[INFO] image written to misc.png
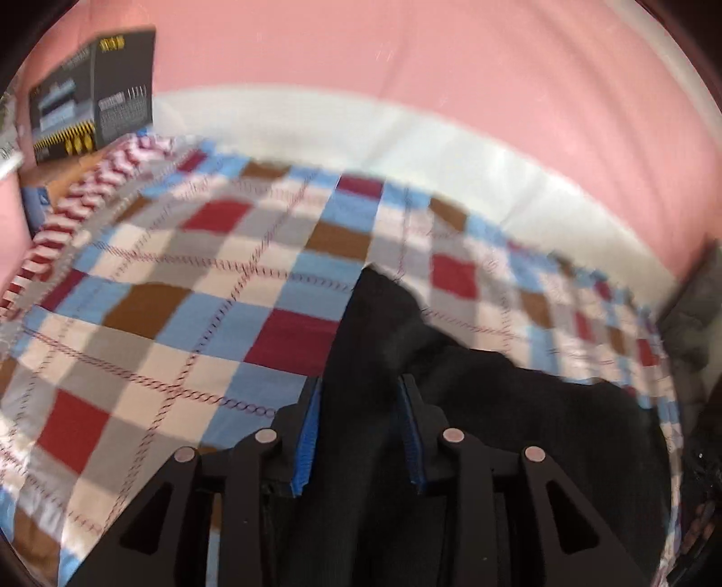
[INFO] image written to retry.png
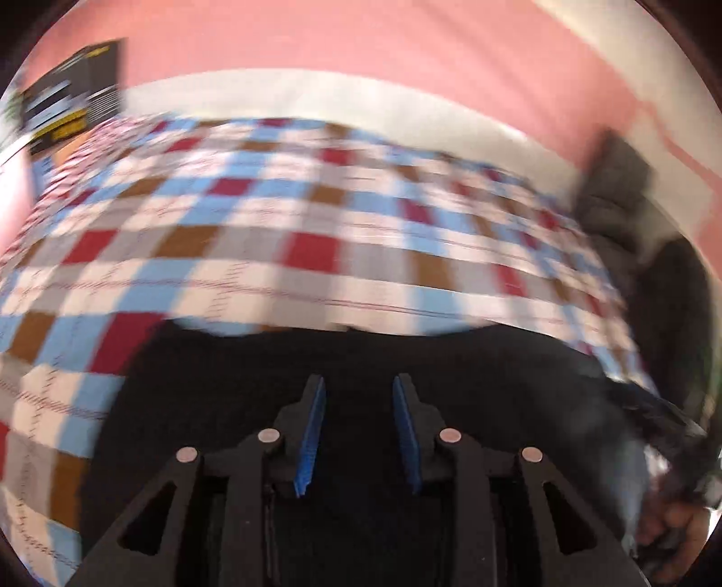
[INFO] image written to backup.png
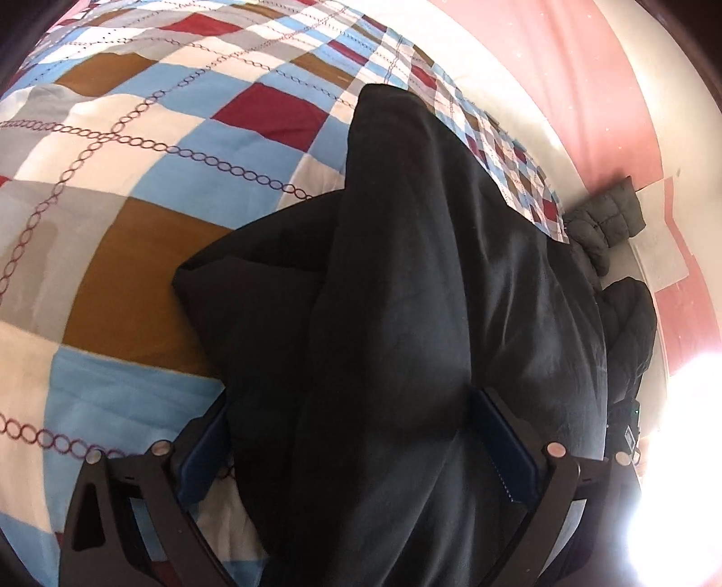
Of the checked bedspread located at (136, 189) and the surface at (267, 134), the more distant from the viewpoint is the surface at (267, 134).
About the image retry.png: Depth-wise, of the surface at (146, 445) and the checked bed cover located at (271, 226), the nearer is the surface at (146, 445).
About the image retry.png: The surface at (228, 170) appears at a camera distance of 39.7 cm.
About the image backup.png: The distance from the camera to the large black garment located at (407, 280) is 8.4 cm.
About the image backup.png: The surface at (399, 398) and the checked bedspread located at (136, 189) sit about 14.1 cm from each other.
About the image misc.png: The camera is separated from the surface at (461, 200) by 45.1 cm.
